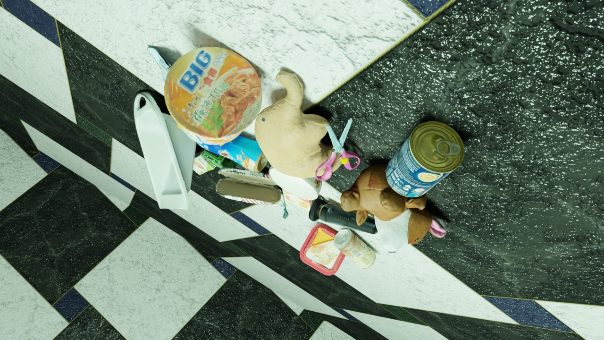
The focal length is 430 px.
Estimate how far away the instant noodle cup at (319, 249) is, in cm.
122.3
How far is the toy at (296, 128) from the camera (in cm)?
73.8
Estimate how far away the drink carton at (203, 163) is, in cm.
116.1
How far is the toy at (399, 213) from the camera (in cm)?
78.0
